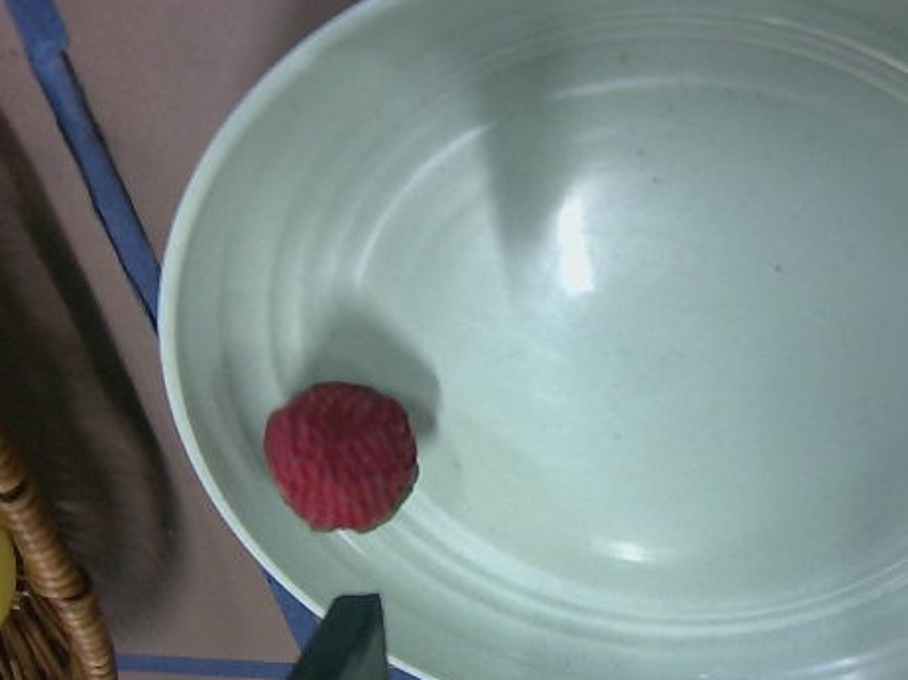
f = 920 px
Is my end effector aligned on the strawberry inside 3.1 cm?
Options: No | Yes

No

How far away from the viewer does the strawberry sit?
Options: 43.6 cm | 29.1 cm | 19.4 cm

19.4 cm

